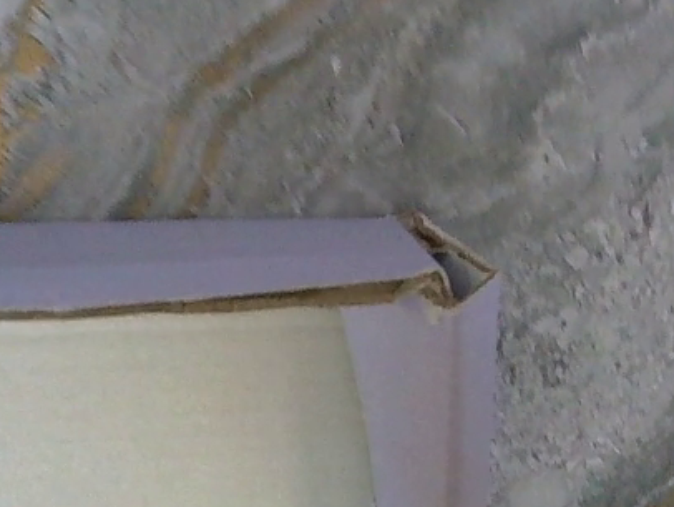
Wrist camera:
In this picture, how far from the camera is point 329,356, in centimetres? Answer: 11.1 cm
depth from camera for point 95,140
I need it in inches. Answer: 4.0 in
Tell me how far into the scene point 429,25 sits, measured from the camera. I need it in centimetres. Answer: 10.0 cm
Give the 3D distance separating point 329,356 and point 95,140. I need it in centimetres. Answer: 5.0 cm
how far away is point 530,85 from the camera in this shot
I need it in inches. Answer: 4.0 in
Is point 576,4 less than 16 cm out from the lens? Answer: Yes
